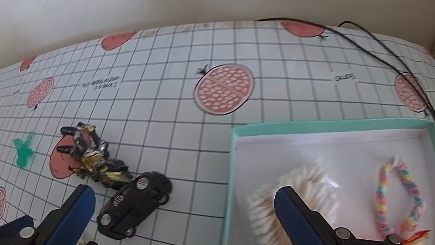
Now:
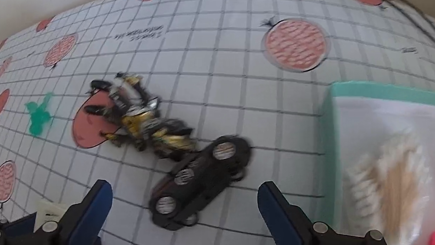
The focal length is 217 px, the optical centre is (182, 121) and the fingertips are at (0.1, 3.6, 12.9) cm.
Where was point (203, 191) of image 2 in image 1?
[131, 211]
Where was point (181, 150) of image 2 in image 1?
[119, 182]
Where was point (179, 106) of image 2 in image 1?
[125, 147]
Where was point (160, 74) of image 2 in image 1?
[113, 120]
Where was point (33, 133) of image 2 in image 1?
[19, 165]
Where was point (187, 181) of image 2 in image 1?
[119, 204]
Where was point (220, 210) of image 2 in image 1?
[152, 226]
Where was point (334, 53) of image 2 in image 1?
[257, 94]
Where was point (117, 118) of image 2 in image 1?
[78, 157]
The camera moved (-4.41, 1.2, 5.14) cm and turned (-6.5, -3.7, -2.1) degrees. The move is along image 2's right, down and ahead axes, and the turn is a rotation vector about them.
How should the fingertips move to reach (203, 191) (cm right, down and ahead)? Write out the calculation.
Match in image 1: (131, 211)
Lens distortion: too large to triangulate
Depth by eye ≈ 11.9 cm
Right of the camera ≈ 1.2 cm
Down from the camera ≈ 4.0 cm
Offset = (right, down, depth) − fingertips = (1.2, 4.0, 11.9) − (0.1, 3.6, 12.9) = (1.1, 0.4, -1.0) cm
Is that point where the fingertips would close? yes
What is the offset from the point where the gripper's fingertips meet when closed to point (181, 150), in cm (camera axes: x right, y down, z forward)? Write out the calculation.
Match in image 1: (119, 182)
Lens distortion: too large to triangulate
Depth by eye ≈ 13.6 cm
Right of the camera = (x − centre x) × depth / focal length = (181 − 182) × 13.6 / 217 = -0.1 cm
Down from the camera = (y − centre y) × depth / focal length = (150 − 121) × 13.6 / 217 = 1.8 cm
Offset = (right, down, depth) − fingertips = (-0.1, 1.8, 13.6) − (0.1, 3.6, 12.9) = (-0.2, -1.8, 0.7) cm
Is that point where the fingertips would close? maybe
